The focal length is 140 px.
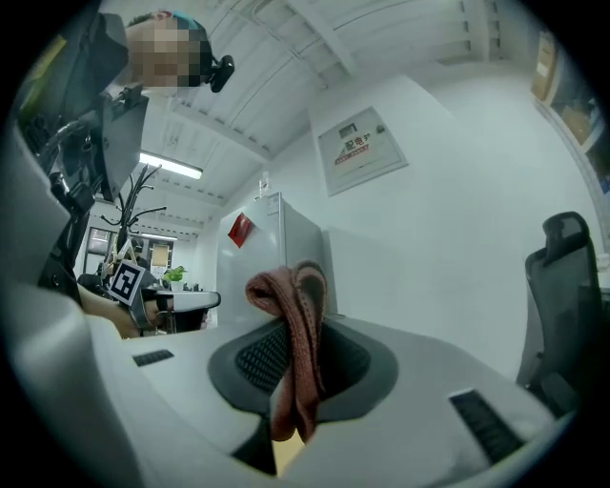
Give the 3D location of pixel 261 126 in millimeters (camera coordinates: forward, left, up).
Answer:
(1480, 552, 1435)

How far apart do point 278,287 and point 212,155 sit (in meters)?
2.53

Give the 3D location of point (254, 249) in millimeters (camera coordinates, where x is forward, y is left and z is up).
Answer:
(648, 237, -42)

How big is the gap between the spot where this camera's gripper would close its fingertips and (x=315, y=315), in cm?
2.1

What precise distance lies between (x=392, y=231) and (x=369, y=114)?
31.78 inches

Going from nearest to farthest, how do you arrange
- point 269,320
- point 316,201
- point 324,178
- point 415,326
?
1. point 269,320
2. point 415,326
3. point 324,178
4. point 316,201

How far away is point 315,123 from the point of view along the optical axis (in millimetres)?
1052

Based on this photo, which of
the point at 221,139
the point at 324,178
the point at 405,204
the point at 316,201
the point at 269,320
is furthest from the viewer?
the point at 221,139

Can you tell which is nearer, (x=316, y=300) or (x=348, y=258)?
(x=316, y=300)

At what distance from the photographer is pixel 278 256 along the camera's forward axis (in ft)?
1.91

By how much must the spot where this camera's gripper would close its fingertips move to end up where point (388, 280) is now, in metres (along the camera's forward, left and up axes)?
(0.468, -0.376, -0.127)

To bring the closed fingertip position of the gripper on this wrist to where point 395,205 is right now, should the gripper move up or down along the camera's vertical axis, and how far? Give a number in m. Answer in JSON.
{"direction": "up", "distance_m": 0.217}

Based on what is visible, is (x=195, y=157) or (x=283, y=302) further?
(x=195, y=157)

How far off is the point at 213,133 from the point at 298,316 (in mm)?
2112

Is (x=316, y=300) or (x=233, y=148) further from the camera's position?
(x=233, y=148)

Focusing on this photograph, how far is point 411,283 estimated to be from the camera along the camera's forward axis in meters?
0.51

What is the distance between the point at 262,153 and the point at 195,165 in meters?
1.18

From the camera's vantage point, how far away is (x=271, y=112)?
52.08 inches

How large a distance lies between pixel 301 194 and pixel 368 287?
3.316ft

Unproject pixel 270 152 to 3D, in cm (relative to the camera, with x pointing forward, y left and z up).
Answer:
(188.9, 52.1, 130.4)

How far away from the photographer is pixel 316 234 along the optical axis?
100.8cm

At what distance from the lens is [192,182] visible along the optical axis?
7.192 feet

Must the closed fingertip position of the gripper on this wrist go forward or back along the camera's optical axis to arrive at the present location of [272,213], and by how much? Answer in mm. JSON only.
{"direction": "forward", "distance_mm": 539}

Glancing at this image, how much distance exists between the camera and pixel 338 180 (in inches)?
32.30

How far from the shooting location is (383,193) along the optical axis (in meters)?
0.64

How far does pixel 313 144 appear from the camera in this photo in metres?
1.35

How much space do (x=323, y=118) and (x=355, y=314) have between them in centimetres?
143.9
